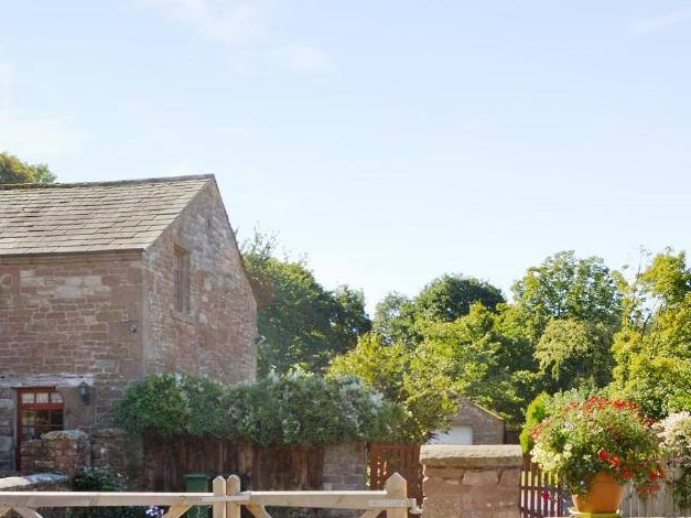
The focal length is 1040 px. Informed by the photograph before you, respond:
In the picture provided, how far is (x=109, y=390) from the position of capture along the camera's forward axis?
2061 centimetres

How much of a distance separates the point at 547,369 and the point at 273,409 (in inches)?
1226

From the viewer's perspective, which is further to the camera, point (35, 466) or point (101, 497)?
point (35, 466)

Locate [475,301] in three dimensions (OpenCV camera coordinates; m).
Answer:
(6.99, 2.31, 56.70)

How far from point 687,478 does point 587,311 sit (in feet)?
111

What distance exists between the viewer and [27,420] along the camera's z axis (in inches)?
831

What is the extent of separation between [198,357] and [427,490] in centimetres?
1701

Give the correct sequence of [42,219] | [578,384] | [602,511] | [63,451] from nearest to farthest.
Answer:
[602,511] → [63,451] → [42,219] → [578,384]

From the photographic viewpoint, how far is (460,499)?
24.7ft

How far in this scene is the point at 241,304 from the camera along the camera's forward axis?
90.0 ft

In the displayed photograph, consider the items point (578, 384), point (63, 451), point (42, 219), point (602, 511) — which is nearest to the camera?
point (602, 511)

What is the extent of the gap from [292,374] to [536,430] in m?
12.8

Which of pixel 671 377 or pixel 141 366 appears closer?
pixel 141 366

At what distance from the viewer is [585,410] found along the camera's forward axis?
784cm

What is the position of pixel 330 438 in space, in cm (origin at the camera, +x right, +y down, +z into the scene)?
(-29, 332, 1918)

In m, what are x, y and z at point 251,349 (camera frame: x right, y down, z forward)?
(-2.57, 2.49, 28.28)

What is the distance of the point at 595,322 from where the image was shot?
1843 inches

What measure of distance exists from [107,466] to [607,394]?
12.7m

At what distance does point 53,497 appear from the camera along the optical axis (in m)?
7.87

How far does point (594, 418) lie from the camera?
25.3 ft

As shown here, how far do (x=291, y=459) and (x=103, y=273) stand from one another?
5.35 meters

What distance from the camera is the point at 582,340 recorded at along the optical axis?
45.5m

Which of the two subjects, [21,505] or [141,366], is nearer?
[21,505]
